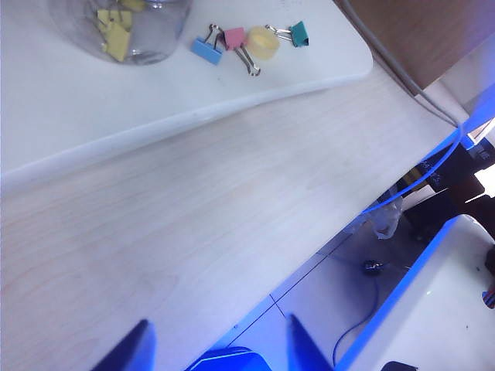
### Sideways, where's the blue clip at <202, 48> compared to the fingertips (cm)? A rough figure will do.
4 cm to the left

### From the wrist camera's point of view, how high or low is the pink clip at <234, 36> relative to the gripper's aim (cm)? A rough figure will do.
4 cm up

### My camera shows the blue clip at <202, 48>; should I move up or down in this frame to point straight at it?
up

### What's the forward offset of the pink clip at <234, 36> from the fingertips along the tool axis (cm)? A rough figure will do.
~29 cm

### How far ahead of your fingertips is the blue clip at <202, 48>, counting only the way the gripper faces (cm)? A rough figure will do.
~26 cm

